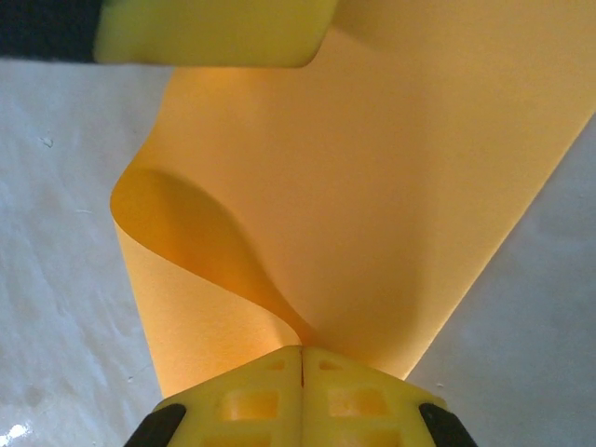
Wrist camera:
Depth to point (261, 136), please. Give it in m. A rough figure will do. The camera is 0.09 m from point (261, 136).
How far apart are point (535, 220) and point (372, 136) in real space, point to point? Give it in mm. Somewhere around 37 mm.
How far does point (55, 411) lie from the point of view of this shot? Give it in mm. Its depth is about 158 mm.
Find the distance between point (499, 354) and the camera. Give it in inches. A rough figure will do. Its depth is about 3 in.
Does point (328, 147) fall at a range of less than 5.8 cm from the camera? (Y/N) N
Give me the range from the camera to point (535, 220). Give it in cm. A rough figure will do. 7 cm from the camera.
